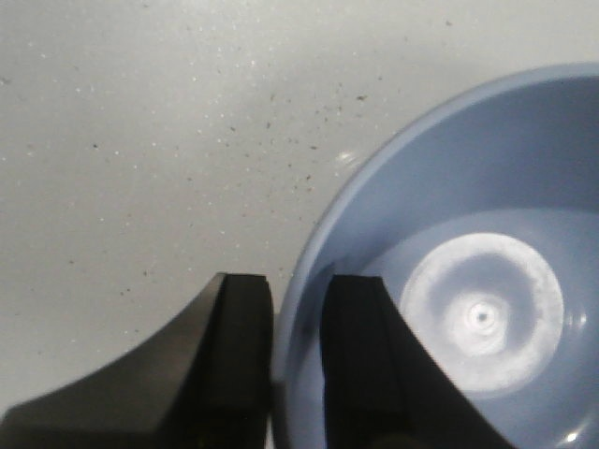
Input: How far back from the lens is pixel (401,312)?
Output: 0.151m.
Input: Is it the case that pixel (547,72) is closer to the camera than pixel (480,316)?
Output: Yes.
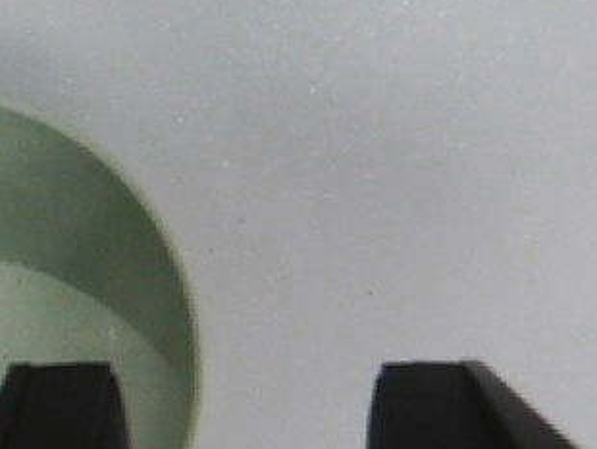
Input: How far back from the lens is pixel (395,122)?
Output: 0.275m.
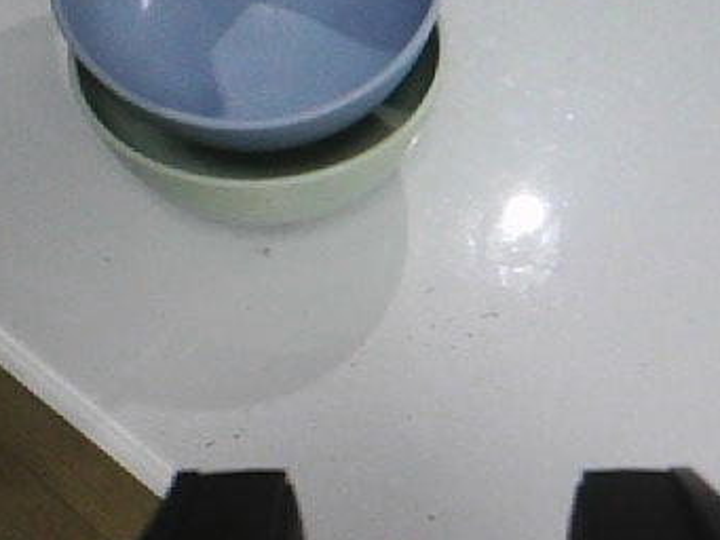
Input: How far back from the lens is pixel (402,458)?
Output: 0.366m.
